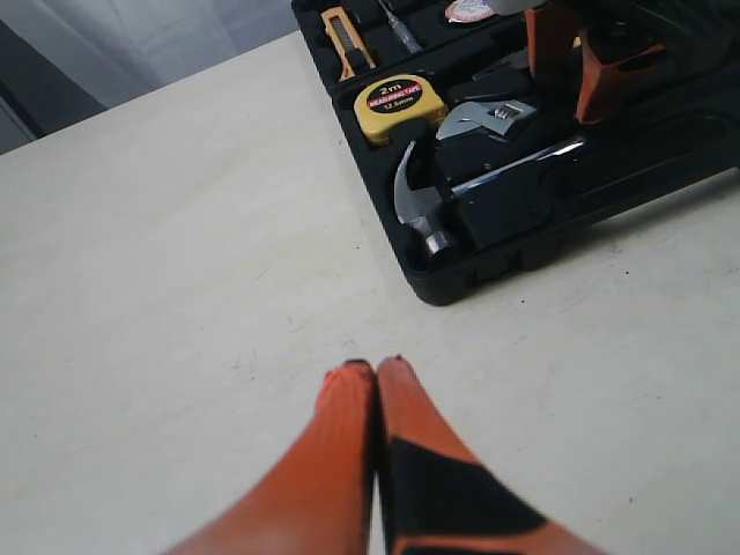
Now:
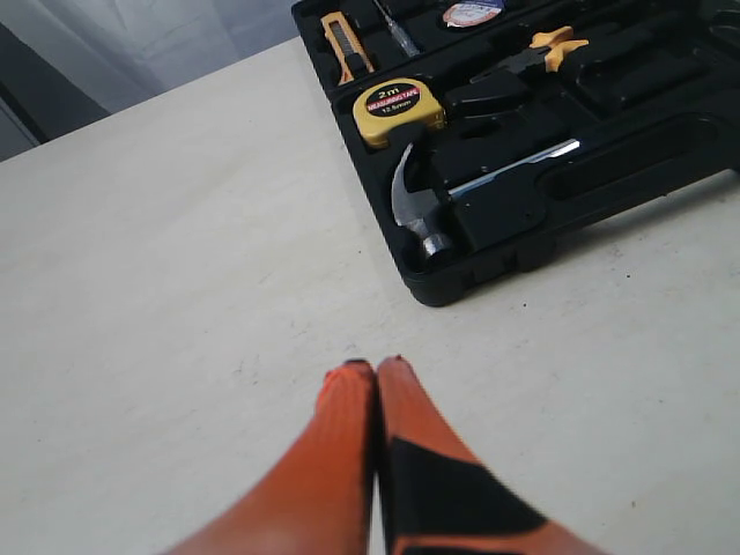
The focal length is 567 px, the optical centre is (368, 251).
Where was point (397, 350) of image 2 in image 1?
[395, 347]
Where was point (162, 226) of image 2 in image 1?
[161, 222]
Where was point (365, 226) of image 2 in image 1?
[367, 223]
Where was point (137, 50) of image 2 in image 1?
[134, 44]
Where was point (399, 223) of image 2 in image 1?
[402, 221]
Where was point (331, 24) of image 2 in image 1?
[331, 19]
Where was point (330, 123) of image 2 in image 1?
[330, 118]
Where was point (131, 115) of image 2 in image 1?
[128, 109]
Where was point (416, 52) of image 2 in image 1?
[418, 48]
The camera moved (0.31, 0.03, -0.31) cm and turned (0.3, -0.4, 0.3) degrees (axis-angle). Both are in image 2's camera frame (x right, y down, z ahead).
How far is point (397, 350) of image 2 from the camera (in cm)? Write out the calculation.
Same point in image 1: (395, 347)
Lens distortion: small
Without the rotation = (395, 347) rotated by (-0.3, 0.4, -0.3) degrees = (400, 350)
Parallax in x = 400 - 397 = 3 px, too small to triangulate
Depth by eye ≈ 30.1 cm
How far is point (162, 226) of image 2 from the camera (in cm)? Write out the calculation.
Same point in image 1: (161, 222)
Lens distortion: small
Without the rotation = (161, 222) rotated by (-0.3, 0.4, -0.3) degrees = (165, 226)
Parallax in x = 165 - 162 = 3 px, too small to triangulate
Depth by eye ≈ 44.7 cm
